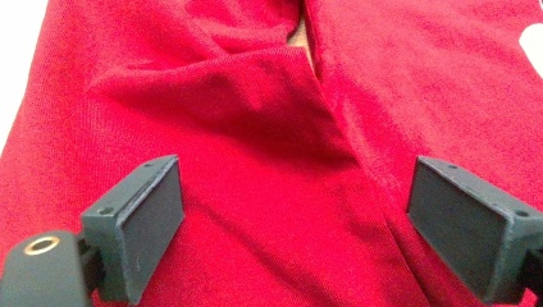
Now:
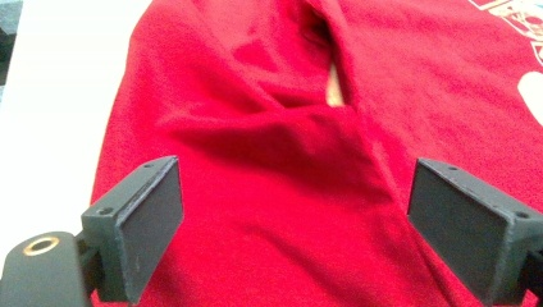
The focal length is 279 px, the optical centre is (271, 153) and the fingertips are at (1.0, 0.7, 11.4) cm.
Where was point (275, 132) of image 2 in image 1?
[216, 83]
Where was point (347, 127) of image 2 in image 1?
[299, 73]
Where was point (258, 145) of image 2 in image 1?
[196, 99]
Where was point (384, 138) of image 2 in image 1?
[357, 96]
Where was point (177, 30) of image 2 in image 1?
out of view
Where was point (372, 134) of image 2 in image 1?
[341, 92]
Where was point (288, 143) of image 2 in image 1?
[231, 97]
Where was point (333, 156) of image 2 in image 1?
[284, 110]
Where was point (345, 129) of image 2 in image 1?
[296, 76]
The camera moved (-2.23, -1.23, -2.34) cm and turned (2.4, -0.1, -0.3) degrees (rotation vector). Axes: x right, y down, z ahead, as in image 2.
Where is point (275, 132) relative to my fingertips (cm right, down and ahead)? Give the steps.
Match in image 1: (216, 83)
Lens distortion: small
With the camera's turn undone = (216, 83) rotated by (-2.4, 0.1, 0.3) degrees = (217, 95)
Disparity in x = 217 - 275 = -58 px
Pixels from centre = 217 - 271 = -54 px
Depth = (focal length * move right - pixels from centre * move ahead) / disparity = (279 * (-2.23) - (-54) * (-2.34)) / (-58) = (-622.17 - 126.36) / (-58) = -748.53 / (-58) = 12.9 cm
Right of the camera = (x - centre x) * depth / focal length = (275 - 271) * 12.9 / 279 = 0.2 cm
Down from the camera = (y - centre y) * depth / focal length = (132 - 153) * 12.9 / 279 = -1.0 cm
From the fingertips = (right, down, depth) - fingertips = (0.2, -1.0, 12.9) - (1.0, 0.7, 11.4) = (-0.8, -1.7, 1.5) cm
If I closed now, would that point be between the fingertips? no
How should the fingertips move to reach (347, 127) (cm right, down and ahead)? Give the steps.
Match in image 1: (299, 73)
Lens distortion: small
With the camera's turn undone = (299, 73) rotated by (-2.4, 0.1, 0.3) degrees = (300, 86)
Disparity in x = 300 - 347 = -47 px
Pixels from centre = 300 - 271 = 29 px
Depth = (focal length * move right - pixels from centre * move ahead) / disparity = (279 * (-2.23) - 29 * (-2.34)) / (-47) = (-622.17 - (-67.86)) / (-47) = -554.31 / (-47) = 11.8 cm
Right of the camera = (x - centre x) * depth / focal length = (347 - 271) * 11.8 / 279 = 3.2 cm
Down from the camera = (y - centre y) * depth / focal length = (127 - 153) * 11.8 / 279 = -1.1 cm
From the fingertips = (right, down, depth) - fingertips = (3.2, -1.1, 11.8) - (1.0, 0.7, 11.4) = (2.2, -1.8, 0.4) cm
If I closed now, would that point be between the fingertips? maybe
